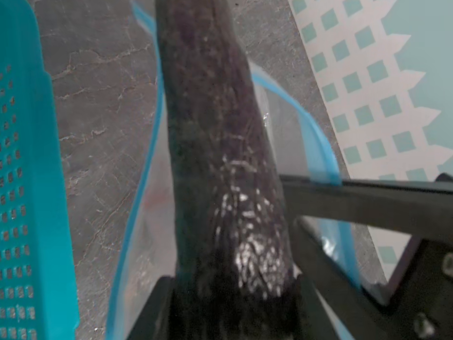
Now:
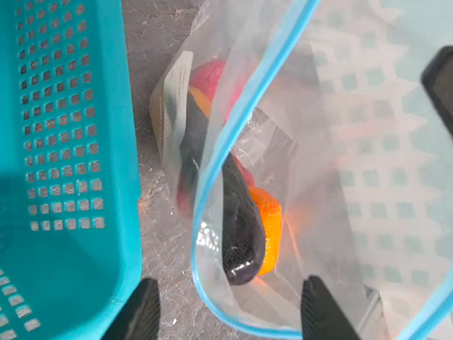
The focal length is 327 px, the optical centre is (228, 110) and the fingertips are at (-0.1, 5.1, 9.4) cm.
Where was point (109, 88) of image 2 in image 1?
[38, 204]
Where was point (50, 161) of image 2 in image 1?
out of view
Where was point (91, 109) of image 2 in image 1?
[25, 227]
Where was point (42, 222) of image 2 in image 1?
out of view
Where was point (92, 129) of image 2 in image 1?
[26, 249]
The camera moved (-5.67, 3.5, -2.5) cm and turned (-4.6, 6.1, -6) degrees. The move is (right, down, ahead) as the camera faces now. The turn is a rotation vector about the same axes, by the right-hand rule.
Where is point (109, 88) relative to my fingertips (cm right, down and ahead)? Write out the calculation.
In image 1: (38, 204)
Lens distortion: small
With the camera's turn undone = (38, 204) rotated by (4.6, -6.1, 6) degrees = (-16, 159)
Parallax in x = -16 - 109 = -125 px
Pixels from centre = -16 - 228 = -244 px
Depth = (focal length * move right - pixels from centre * move ahead) / parallax = (327 * (-5.67) - (-244) * (-2.5)) / (-125) = (-1854.09 - 610) / (-125) = -2464.09 / (-125) = 19.7 cm
Right of the camera = (x - centre x) * depth / focal length = (109 - 228) * 19.7 / 327 = -7.2 cm
Down from the camera = (y - centre y) * depth / focal length = (88 - 110) * 19.7 / 327 = -1.3 cm
From the fingertips = (right, down, depth) - fingertips = (-7.2, -1.3, 19.7) - (-0.1, 5.1, 9.4) = (-7.1, -6.4, 10.3) cm
Would the fingertips close on that exact spot? no
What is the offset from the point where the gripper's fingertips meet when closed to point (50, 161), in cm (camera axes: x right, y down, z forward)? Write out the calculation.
In image 1: out of view, so can't triangulate
Depth ≈ 22.3 cm
Right of the camera ≈ -12.1 cm
Down from the camera ≈ 3.2 cm
From the fingertips = (right, down, depth) - fingertips = (-12.1, 3.2, 22.3) - (-0.1, 5.1, 9.4) = (-12.0, -1.9, 12.9) cm
Would the fingertips close on that exact spot? no
